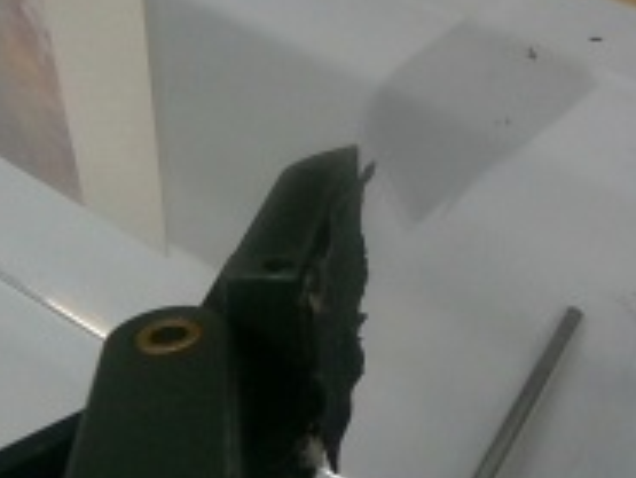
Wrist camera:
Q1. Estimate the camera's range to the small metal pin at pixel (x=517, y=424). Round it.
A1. Approx. 7 in

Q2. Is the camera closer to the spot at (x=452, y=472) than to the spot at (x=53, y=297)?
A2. Yes

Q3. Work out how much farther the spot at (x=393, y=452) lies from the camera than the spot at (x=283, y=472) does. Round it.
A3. Approx. 4 in

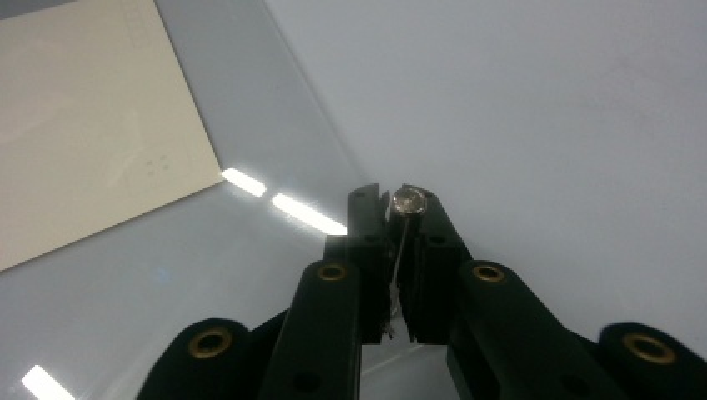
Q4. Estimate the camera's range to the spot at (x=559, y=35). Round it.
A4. Approx. 8 in

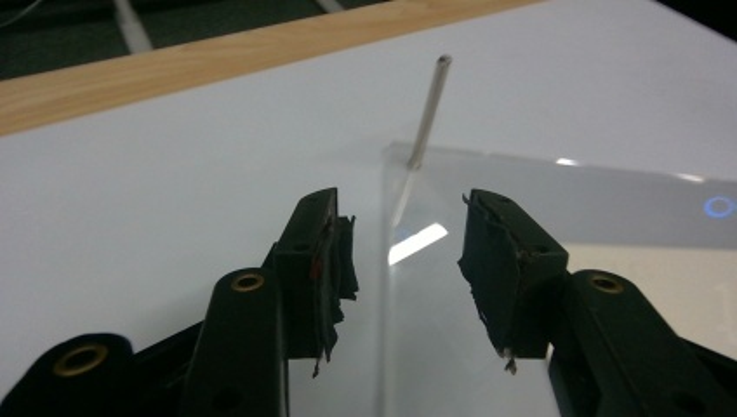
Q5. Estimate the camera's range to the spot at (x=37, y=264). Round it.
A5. Approx. 6 in

